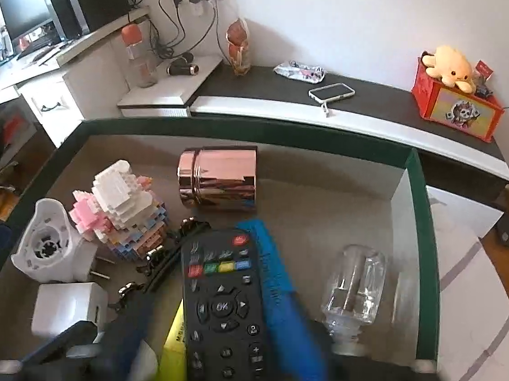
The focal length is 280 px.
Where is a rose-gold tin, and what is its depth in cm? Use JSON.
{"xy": [220, 183], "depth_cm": 17.4}
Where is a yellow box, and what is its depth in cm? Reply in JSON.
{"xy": [172, 366], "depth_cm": 13.2}
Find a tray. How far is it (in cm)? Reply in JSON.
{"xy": [426, 235], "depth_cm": 11.6}
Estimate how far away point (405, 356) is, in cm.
10.3
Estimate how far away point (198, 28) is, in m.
0.904
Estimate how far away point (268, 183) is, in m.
0.211
